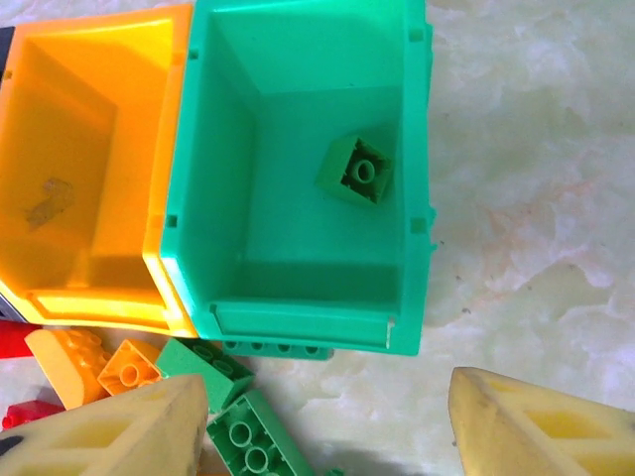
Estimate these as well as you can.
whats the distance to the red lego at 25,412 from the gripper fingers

About 262 millimeters.

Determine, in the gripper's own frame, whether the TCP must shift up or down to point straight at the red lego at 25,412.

Down.

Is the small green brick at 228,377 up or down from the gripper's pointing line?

Down.

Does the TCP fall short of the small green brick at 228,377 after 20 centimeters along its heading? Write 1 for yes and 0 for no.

0

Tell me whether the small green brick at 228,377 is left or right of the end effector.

Left.

